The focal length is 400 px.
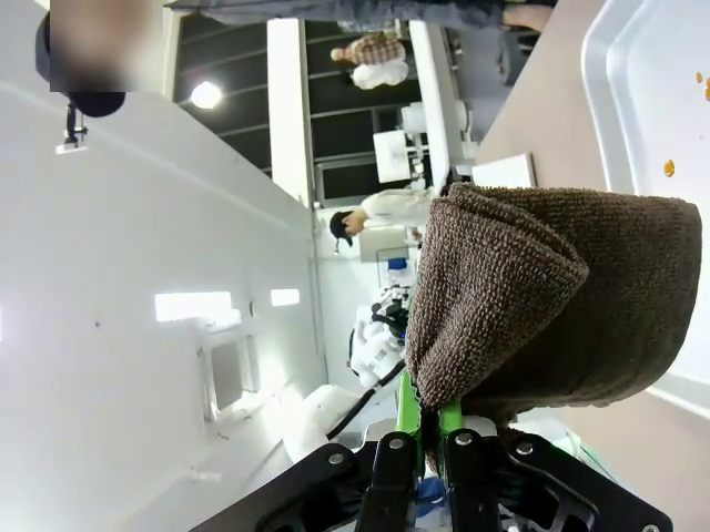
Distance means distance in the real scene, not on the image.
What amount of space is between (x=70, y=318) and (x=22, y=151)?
0.813m

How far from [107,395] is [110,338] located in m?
0.301

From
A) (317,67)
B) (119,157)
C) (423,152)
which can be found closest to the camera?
(119,157)

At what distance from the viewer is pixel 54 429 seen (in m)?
1.353

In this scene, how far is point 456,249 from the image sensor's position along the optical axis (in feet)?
0.362

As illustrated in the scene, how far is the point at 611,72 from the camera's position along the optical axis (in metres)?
0.314

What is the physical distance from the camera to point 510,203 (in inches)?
4.22

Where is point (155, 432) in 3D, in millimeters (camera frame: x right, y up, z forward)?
(-1138, -914, 2088)

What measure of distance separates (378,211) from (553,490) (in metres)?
2.766

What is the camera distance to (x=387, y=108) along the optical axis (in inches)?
250.47

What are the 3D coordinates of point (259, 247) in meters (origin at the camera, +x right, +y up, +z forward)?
(-0.947, 0.321, 4.198)

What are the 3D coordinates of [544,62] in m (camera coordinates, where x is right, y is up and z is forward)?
(0.282, 0.311, 0.479)

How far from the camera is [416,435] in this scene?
10.8 cm

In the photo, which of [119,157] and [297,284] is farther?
[297,284]

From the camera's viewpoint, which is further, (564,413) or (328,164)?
(328,164)

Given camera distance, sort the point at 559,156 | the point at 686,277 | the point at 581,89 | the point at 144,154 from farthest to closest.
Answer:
the point at 144,154 → the point at 559,156 → the point at 581,89 → the point at 686,277

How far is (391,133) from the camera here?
532.6 cm

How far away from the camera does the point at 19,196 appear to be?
130.0 cm

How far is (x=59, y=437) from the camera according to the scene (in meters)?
1.369

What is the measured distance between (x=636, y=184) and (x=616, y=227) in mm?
303

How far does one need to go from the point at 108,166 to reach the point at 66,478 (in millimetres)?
1638

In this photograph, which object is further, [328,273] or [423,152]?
[328,273]

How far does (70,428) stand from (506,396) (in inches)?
78.05
